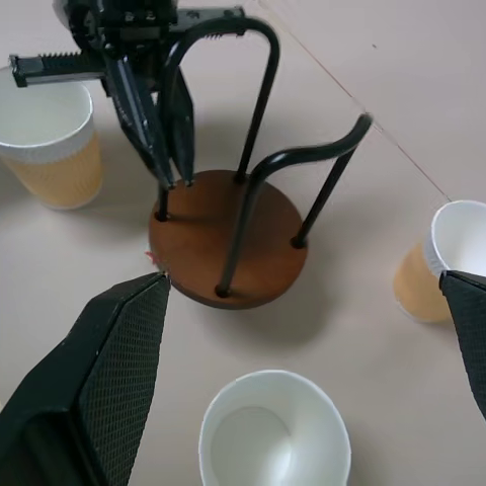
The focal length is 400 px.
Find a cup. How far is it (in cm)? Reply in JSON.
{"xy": [273, 430], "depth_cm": 26.0}
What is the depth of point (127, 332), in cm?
7.3
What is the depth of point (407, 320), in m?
0.325
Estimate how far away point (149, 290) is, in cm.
8.7
